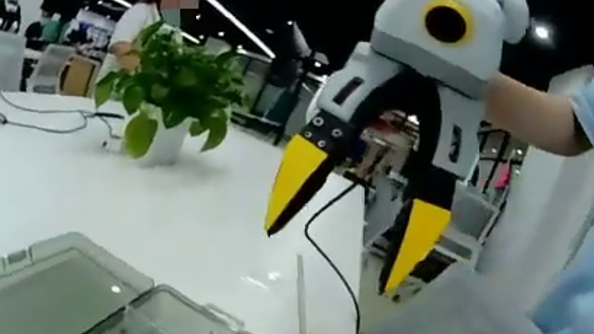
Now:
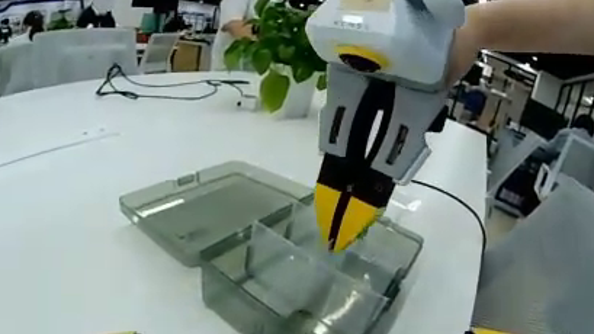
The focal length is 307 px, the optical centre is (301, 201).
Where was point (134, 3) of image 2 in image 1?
[43, 6]
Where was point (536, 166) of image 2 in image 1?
hidden
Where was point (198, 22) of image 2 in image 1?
[99, 38]
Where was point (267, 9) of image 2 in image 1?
[152, 40]
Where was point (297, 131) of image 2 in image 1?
[156, 183]
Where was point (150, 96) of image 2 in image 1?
[18, 123]
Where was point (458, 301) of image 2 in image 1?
out of view
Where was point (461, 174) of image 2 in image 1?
[334, 238]
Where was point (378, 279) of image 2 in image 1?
out of view
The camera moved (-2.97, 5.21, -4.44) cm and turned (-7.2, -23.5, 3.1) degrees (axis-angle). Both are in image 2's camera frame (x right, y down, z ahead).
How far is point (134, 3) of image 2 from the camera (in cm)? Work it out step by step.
In image 1: (43, 6)
Lens distortion: too large to triangulate
Estimated depth ≈ 261.5 cm
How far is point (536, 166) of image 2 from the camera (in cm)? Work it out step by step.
In image 1: hidden, so can't triangulate
Estimated depth ≈ 212.2 cm
